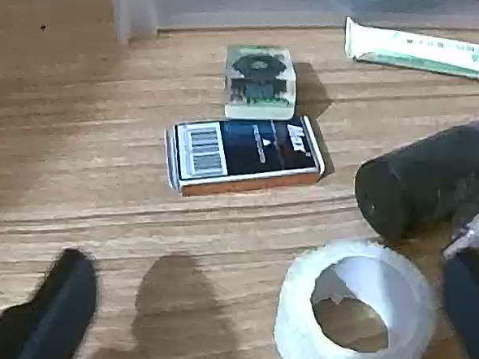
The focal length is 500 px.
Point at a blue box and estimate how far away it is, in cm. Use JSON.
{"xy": [243, 154], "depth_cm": 16.8}
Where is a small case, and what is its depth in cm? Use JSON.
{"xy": [261, 81], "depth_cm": 18.1}
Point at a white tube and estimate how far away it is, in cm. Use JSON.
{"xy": [434, 50], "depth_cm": 21.4}
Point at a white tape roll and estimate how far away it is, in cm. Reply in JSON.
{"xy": [357, 329], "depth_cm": 13.3}
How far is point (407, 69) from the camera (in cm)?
22.1
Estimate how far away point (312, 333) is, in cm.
10.7
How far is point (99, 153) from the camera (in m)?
0.172
